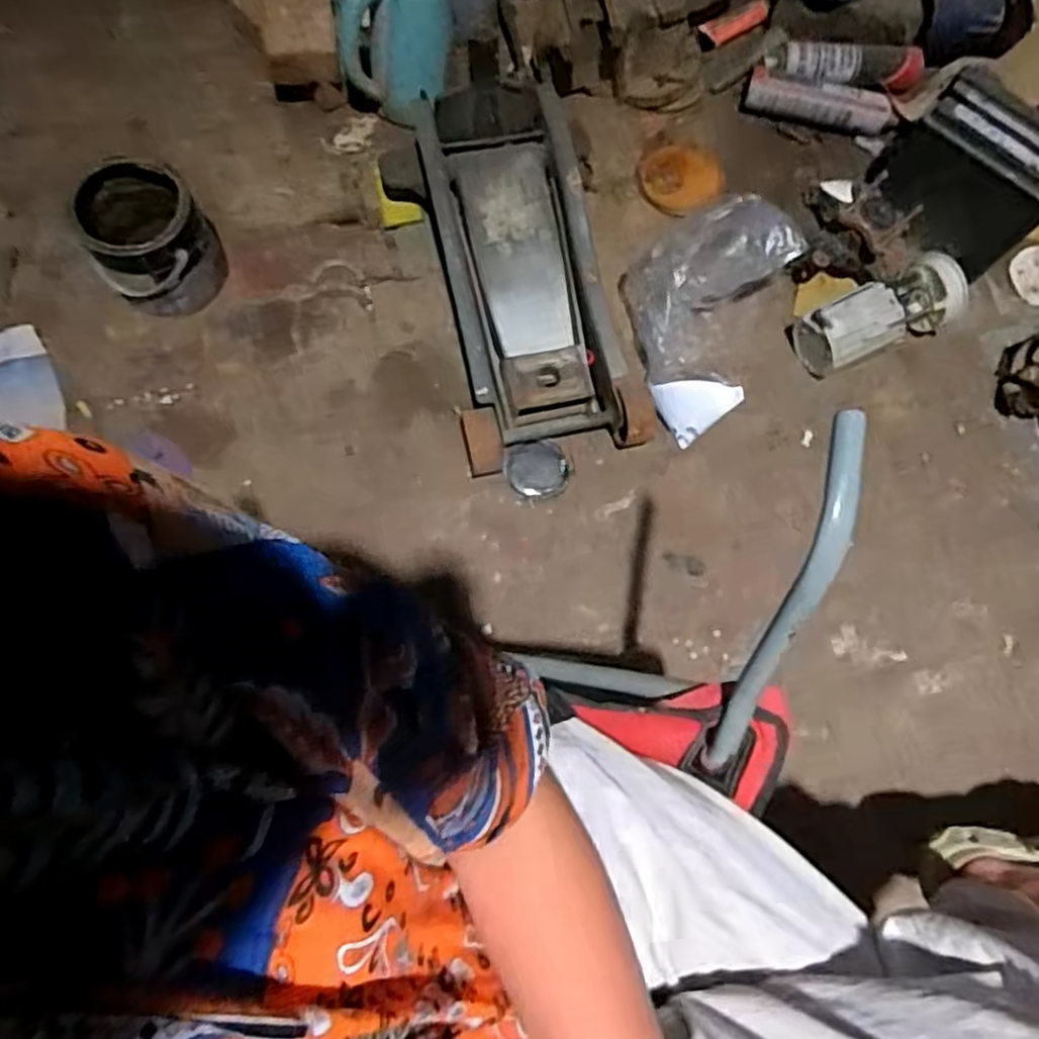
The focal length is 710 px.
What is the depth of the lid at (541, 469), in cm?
100.9
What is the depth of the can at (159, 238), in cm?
98.5
